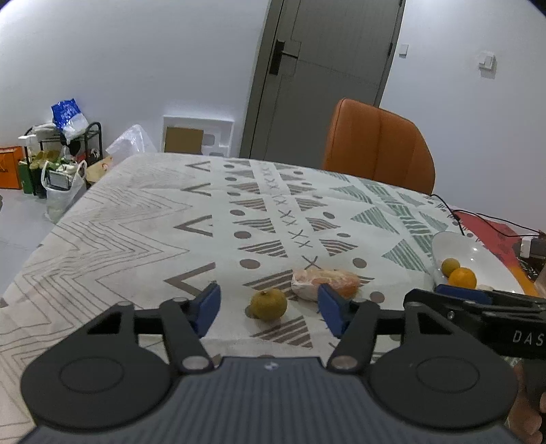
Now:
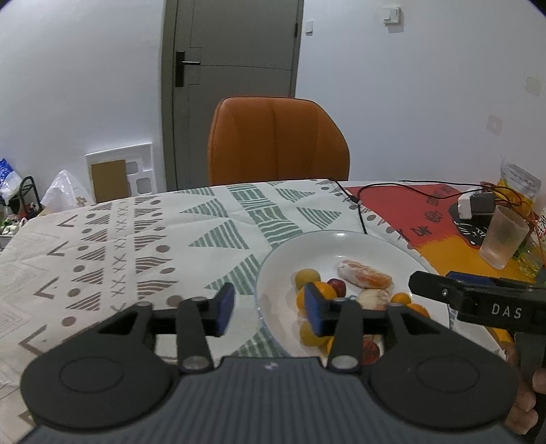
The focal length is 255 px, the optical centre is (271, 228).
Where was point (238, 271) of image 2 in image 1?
[399, 249]
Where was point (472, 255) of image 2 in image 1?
[529, 285]
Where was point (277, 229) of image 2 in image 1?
[414, 224]
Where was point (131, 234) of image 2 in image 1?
[289, 194]
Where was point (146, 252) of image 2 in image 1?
[314, 214]
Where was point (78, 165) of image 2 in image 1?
[152, 124]
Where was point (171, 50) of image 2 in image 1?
[272, 38]
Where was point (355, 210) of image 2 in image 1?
[457, 226]
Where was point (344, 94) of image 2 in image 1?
[429, 122]
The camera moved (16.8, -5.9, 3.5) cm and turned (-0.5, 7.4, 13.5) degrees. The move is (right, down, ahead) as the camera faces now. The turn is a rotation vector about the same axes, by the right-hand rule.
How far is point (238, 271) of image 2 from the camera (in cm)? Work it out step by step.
In image 1: (399, 249)
Lens distortion: too large to triangulate
Depth: about 28.8 cm
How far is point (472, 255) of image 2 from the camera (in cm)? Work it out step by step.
In image 1: (529, 285)
Lens distortion: too large to triangulate
Depth: about 36.1 cm
